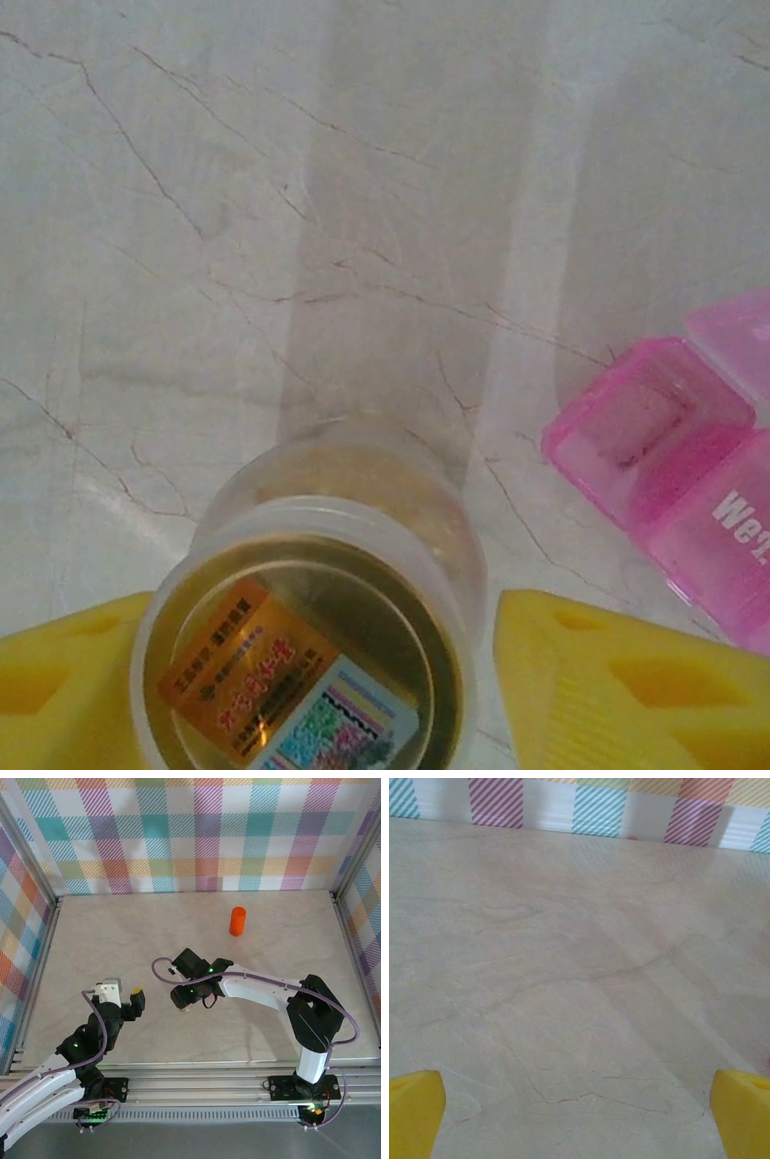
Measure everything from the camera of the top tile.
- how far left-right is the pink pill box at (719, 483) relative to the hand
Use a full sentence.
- Relative to the jaws, the side-to-side position of the pink pill box at (719, 483) is 8.2 cm to the right.
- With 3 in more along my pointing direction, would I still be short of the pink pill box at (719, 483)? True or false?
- False
